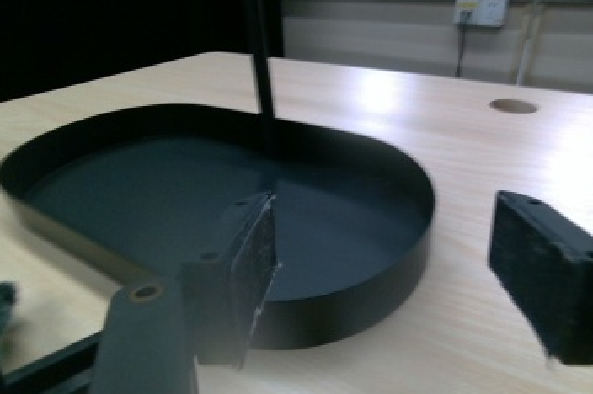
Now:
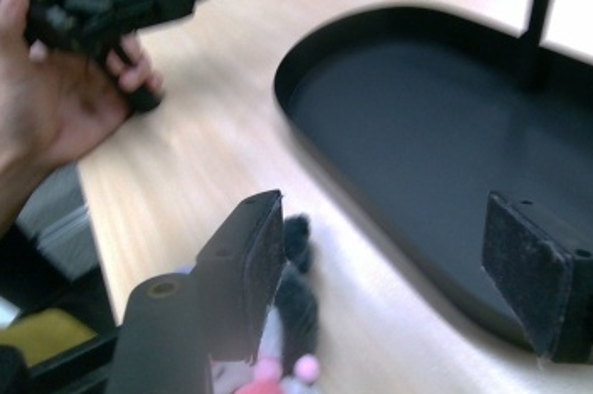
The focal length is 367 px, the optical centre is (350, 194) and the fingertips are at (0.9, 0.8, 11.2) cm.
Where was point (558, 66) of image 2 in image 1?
[290, 133]
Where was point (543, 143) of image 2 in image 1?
[291, 189]
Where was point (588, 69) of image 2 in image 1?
[310, 130]
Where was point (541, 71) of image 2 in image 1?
[281, 139]
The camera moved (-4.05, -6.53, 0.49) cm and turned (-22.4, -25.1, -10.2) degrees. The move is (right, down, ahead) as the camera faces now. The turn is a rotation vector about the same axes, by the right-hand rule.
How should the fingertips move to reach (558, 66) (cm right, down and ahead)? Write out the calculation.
Match in image 1: (290, 133)
Lens distortion: small
With the camera's turn undone = (290, 133) rotated by (22.4, 25.1, 10.2) degrees = (489, -37)
Disparity in y = -37 − 66 = -103 px
Pixels from centre = -37 − 194 = -231 px
Depth = (focal length × move down − pixels from centre × move ahead) ÷ disparity = (367 × (-6.53) − (-231) × 0.49) ÷ (-103) = (-2396.51 − (-113.19)) ÷ (-103) = -2283.32 ÷ (-103) = 22.2 cm
Right of the camera = (x − centre x) × depth ÷ focal length = (558 − 350) × 22.2 ÷ 367 = 12.6 cm
Down from the camera = (y − centre y) × depth ÷ focal length = (66 − 194) × 22.2 ÷ 367 = -7.7 cm
From the fingertips = (right, down, depth) − fingertips = (12.6, -7.7, 22.2) − (0.9, 0.8, 11.2) = (11.7, -8.5, 11.0) cm
Is that point where the fingertips would close? no
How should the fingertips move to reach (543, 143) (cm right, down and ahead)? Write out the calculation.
Match in image 1: (291, 189)
Lens distortion: small
With the camera's turn undone = (291, 189) rotated by (22.4, 25.1, 10.2) degrees = (475, 36)
Disparity in y = 36 − 143 = -107 px
Pixels from centre = 36 − 194 = -158 px
Depth = (focal length × move down − pixels from centre × move ahead) ÷ disparity = (367 × (-6.53) − (-158) × 0.49) ÷ (-107) = (-2396.51 − (-77.42)) ÷ (-107) = -2319.09 ÷ (-107) = 21.7 cm
Right of the camera = (x − centre x) × depth ÷ focal length = (543 − 350) × 21.7 ÷ 367 = 11.4 cm
Down from the camera = (y − centre y) × depth ÷ focal length = (143 − 194) × 21.7 ÷ 367 = -3.0 cm
From the fingertips = (right, down, depth) − fingertips = (11.4, -3.0, 21.7) − (0.9, 0.8, 11.2) = (10.5, -3.8, 10.5) cm
Is that point where the fingertips would close? no
